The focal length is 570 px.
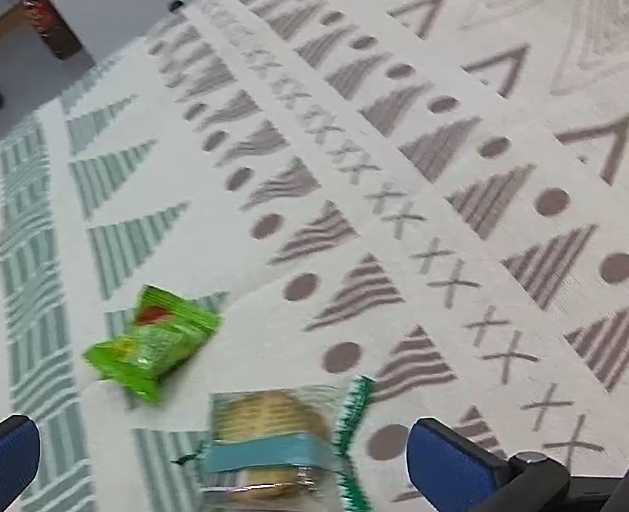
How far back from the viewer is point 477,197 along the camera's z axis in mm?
269

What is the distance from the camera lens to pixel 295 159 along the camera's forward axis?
332mm

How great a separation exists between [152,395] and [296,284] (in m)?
0.088

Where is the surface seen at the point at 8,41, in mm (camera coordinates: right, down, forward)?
(-1266, -943, 2081)

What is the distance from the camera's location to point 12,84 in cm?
176.2

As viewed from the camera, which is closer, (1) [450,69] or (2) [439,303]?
(2) [439,303]

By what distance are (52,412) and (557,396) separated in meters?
0.252

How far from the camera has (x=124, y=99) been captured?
1.490 feet

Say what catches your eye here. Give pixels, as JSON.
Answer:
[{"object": "clear-wrapped biscuit pack", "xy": [274, 443]}]

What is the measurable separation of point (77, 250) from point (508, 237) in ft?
0.881

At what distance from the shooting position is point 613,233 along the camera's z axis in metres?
0.230

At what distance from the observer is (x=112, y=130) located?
0.428 meters

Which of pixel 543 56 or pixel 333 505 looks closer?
pixel 333 505

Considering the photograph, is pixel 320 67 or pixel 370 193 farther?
pixel 320 67

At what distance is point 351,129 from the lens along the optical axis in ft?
1.080

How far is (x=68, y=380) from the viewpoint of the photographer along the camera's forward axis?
294mm

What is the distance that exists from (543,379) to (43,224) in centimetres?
35.3

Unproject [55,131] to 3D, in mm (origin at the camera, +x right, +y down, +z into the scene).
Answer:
(-231, -116, 475)
